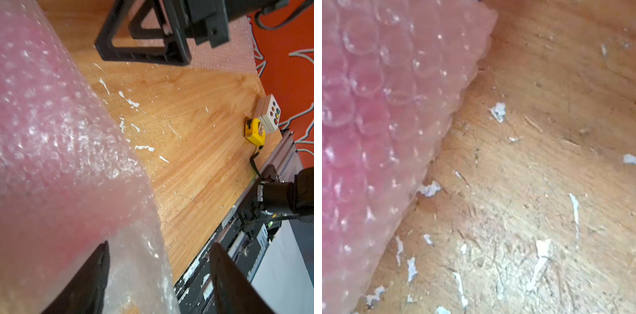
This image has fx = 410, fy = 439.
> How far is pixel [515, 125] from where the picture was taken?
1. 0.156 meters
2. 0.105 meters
1.
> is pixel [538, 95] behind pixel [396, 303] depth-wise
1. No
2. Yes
1.
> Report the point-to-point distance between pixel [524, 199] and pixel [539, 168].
0.013 meters
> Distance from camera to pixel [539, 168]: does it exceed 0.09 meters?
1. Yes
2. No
1.
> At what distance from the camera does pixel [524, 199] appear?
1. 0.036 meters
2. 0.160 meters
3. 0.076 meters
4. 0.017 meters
2.
